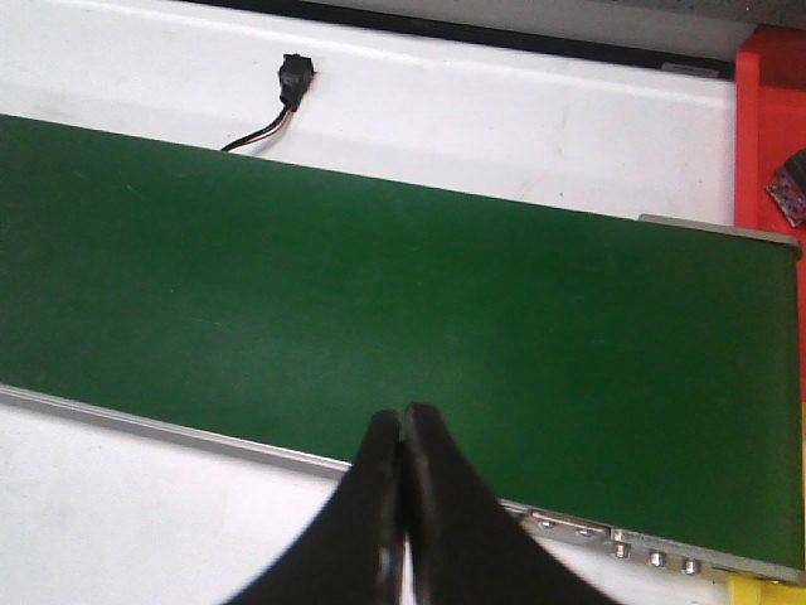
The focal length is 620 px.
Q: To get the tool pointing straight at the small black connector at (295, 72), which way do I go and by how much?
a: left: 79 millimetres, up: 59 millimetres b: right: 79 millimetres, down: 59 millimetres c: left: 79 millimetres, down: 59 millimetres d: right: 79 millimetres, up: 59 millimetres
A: a
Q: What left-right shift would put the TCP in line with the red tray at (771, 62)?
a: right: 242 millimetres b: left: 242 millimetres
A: a
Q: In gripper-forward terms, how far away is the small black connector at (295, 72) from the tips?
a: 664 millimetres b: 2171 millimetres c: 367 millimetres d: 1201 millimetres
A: c
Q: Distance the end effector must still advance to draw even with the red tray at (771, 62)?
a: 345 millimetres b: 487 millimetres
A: a
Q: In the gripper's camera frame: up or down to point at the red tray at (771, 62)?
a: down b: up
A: b
